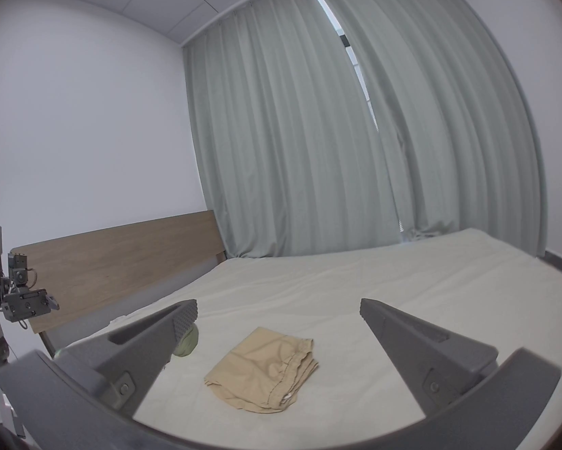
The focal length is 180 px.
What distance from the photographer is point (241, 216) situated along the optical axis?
58.70 inches

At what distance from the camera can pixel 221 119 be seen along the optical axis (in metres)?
1.352

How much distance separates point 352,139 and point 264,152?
0.633m

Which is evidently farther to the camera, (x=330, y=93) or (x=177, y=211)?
(x=177, y=211)

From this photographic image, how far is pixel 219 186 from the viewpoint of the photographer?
1517mm

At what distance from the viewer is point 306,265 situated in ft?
3.613

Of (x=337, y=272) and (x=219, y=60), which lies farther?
(x=219, y=60)

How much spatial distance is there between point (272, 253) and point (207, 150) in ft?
3.535

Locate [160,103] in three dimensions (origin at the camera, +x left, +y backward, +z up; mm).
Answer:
(1069, -1145, 1059)

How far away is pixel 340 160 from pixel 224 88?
1.205 meters

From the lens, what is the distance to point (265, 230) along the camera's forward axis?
1.418 metres

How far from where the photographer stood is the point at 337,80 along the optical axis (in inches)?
37.95

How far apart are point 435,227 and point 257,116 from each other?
4.923 ft

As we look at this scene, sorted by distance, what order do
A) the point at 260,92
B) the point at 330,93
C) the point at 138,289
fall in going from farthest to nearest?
1. the point at 260,92
2. the point at 330,93
3. the point at 138,289

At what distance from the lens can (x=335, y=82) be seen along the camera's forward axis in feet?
3.186

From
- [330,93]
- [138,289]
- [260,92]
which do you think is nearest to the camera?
[138,289]

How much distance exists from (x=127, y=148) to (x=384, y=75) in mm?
1812

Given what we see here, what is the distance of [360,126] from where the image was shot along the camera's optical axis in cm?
99.4

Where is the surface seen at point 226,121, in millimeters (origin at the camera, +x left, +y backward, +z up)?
(477, -1352, 902)

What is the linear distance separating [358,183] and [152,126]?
1638 millimetres

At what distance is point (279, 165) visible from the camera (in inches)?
50.49

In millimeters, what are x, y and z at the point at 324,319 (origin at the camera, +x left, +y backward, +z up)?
(-150, -563, -327)

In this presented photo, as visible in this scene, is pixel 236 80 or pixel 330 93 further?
pixel 236 80
